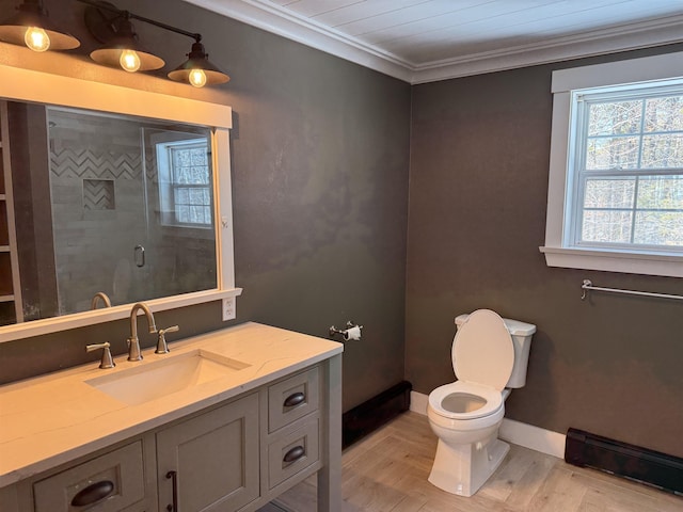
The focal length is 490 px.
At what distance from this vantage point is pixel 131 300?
6.21 ft

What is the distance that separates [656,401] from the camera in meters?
2.55

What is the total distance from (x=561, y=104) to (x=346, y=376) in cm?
196

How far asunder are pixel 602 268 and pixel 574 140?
720 mm

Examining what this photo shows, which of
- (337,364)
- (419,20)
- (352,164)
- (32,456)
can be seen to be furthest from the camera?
(352,164)

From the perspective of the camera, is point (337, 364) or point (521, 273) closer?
point (337, 364)

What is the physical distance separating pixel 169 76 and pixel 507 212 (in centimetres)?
201

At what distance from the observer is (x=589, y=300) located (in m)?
2.69

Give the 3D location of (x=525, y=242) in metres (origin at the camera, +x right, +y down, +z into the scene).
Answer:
(1.09, -0.08, 2.87)

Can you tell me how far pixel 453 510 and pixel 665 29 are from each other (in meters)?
2.53

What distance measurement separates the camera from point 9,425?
1.29 m

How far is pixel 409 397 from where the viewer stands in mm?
3418

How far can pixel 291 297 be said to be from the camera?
8.29 ft

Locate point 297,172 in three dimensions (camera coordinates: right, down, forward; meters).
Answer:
(-0.23, -0.43, 2.49)

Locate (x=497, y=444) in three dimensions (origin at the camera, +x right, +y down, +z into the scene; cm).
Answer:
(93, 113, 290)

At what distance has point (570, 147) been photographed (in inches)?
105

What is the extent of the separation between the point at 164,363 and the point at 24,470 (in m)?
0.74

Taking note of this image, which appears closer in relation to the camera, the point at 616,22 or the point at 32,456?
the point at 32,456

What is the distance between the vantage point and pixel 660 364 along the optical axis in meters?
2.52

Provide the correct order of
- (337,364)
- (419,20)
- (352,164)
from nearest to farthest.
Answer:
(337,364) < (419,20) < (352,164)

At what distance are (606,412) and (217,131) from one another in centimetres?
252

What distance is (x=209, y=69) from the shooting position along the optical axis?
1.83m
